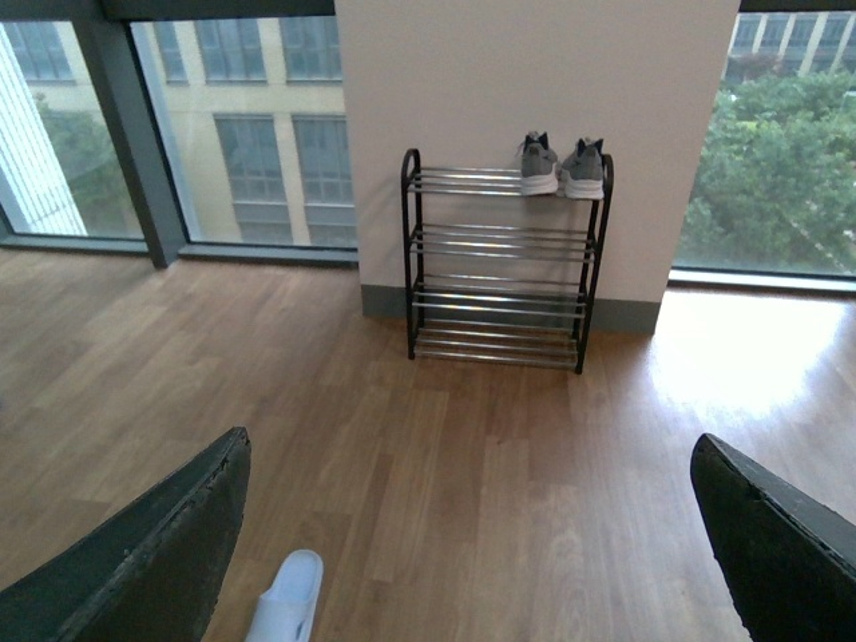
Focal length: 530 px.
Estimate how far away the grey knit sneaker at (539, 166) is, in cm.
122.4
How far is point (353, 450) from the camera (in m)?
1.138
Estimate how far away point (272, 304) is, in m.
1.653
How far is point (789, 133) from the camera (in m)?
1.549
